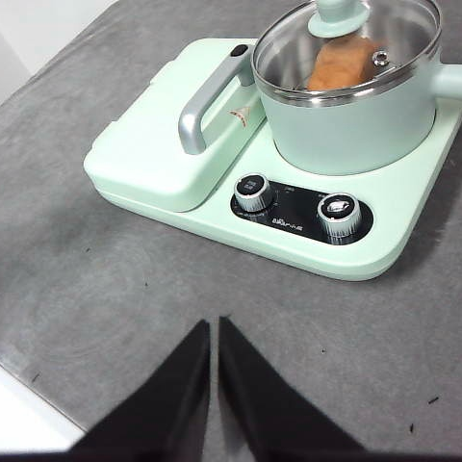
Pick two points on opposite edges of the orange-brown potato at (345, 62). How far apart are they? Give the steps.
True size ≈ 4.8 cm
Edge pixels: (316, 62), (372, 62)
Size in the image = 372 − 316 = 56 px
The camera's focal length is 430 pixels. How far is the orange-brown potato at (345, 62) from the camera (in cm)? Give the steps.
Distance = focal length × true size / size in the image = 430 × 4.8 / 56 = 36.9 cm
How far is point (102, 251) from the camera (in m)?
0.523
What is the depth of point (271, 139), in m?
0.458
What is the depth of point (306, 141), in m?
0.382
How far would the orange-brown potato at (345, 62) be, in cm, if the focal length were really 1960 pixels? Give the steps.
Distance = focal length × true size / size in the image = 1960 × 4.8 / 56 = 168.0 cm
